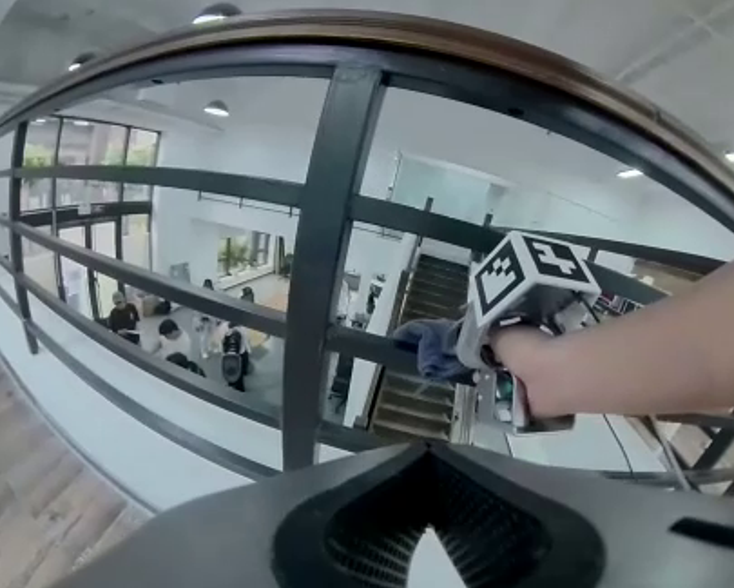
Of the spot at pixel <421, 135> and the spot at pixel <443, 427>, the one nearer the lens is the spot at pixel <443, 427>.
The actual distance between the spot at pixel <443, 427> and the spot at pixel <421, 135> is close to 597 centimetres.
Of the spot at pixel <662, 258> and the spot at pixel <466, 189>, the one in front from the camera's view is the spot at pixel <662, 258>.
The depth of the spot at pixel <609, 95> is 20 centimetres.
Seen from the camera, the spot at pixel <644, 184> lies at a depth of 411 centimetres.
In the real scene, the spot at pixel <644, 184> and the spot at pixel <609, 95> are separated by 757 centimetres, point to point.
